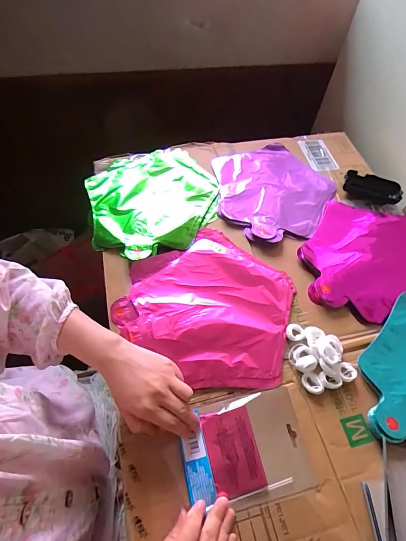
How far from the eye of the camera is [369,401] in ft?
1.410

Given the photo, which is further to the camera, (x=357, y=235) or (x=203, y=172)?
(x=203, y=172)

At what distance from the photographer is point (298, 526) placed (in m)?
0.356

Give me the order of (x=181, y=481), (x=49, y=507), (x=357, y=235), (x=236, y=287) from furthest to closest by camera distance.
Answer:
1. (x=357, y=235)
2. (x=236, y=287)
3. (x=181, y=481)
4. (x=49, y=507)

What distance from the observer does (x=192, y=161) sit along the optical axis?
0.676 metres

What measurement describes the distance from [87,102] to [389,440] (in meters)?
1.243

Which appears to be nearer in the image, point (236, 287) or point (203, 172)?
point (236, 287)

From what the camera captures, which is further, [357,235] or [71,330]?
[357,235]

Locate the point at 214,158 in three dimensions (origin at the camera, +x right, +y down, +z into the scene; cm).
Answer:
(2.6, -24.5, 68.7)

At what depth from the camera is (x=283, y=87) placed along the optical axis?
0.952m

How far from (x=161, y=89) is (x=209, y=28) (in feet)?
0.734

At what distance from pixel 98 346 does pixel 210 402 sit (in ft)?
0.545

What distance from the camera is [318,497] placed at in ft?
1.214

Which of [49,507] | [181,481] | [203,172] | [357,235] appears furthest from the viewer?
[203,172]

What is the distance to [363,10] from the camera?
854 millimetres

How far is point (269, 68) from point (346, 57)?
0.785 feet

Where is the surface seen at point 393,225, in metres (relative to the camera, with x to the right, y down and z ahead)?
(0.363, -0.086, 0.603)

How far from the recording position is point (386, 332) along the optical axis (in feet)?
1.569

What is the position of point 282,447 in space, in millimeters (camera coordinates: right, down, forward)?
(99, 221, 394)

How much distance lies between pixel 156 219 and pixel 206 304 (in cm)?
19.5

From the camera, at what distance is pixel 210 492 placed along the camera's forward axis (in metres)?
0.366

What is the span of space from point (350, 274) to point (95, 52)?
0.852 m

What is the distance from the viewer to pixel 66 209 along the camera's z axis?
1.235 metres
